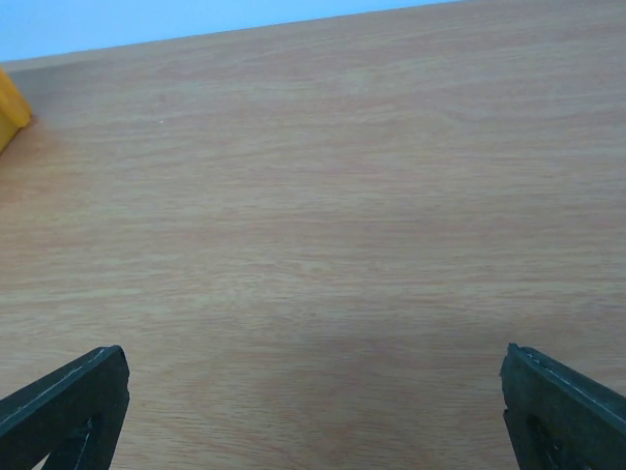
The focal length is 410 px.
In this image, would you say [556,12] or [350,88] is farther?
[556,12]

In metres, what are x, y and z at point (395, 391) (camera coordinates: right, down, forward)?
(0.031, 0.059, 0.155)

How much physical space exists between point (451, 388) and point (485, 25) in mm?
312

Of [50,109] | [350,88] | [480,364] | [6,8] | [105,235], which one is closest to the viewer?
[480,364]

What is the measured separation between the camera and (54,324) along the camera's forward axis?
0.200 m

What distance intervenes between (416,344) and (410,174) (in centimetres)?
10.4

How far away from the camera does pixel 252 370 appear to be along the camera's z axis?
169 mm

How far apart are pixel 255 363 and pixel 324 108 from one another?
19.0cm

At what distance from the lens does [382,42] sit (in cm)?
34.3

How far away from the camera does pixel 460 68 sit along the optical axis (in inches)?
11.70

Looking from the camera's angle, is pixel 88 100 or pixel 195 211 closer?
pixel 195 211

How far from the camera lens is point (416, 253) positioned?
7.70 inches

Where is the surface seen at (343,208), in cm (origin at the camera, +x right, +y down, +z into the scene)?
(1.6, -1.4, 22.2)

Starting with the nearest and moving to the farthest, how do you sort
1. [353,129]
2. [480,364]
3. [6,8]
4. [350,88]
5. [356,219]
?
[480,364]
[356,219]
[353,129]
[350,88]
[6,8]

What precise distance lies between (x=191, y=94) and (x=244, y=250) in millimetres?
183

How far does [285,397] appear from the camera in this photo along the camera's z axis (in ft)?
0.525

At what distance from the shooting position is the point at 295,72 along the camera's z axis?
33.0cm

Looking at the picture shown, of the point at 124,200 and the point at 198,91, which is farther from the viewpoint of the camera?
the point at 198,91

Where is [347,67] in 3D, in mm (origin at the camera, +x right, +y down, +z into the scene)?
(27, -134, 324)

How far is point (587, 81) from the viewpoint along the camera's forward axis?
266mm

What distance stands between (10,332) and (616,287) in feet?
0.918

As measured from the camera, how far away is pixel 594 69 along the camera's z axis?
0.272m

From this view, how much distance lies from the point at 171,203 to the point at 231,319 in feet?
0.315
